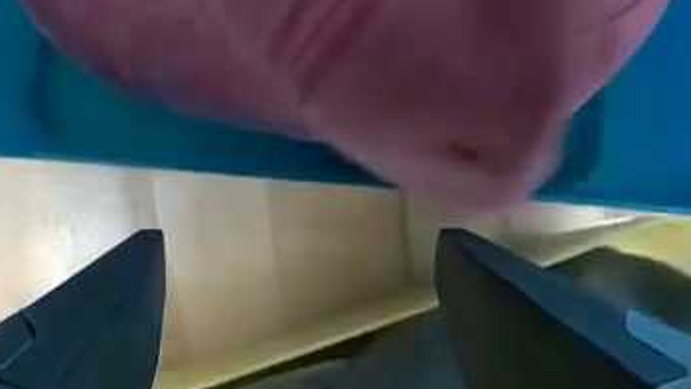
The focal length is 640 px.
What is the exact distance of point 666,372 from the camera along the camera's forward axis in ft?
0.219

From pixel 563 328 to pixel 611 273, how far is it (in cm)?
16.7

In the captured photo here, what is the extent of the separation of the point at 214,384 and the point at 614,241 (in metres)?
0.152

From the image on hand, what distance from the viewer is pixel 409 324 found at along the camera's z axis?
0.221 metres

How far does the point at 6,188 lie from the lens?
251mm

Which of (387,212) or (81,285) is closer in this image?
(81,285)

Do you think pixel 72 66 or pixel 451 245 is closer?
pixel 451 245

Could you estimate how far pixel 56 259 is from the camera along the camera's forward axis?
253 mm

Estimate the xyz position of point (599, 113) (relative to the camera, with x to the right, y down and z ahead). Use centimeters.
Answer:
(9.9, -3.3, 26.9)

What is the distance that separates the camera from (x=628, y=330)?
75 mm

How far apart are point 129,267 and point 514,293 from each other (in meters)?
0.051

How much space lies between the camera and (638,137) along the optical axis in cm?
25.2

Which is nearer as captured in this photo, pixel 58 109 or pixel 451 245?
pixel 451 245

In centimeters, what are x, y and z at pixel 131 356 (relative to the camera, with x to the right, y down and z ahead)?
(-2.8, 2.1, 8.2)

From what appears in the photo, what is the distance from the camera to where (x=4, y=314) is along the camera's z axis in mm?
250

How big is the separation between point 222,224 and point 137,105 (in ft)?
0.198

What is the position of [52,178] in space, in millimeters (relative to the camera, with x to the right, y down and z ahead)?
(-123, -6, 254)

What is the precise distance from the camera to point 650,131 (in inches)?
9.79

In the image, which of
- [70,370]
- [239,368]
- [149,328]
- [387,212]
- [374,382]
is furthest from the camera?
[387,212]

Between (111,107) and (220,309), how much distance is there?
9.5cm

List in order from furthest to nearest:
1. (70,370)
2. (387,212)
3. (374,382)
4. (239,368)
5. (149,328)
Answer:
(387,212)
(239,368)
(374,382)
(149,328)
(70,370)

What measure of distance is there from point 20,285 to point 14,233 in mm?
21

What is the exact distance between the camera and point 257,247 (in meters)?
0.265
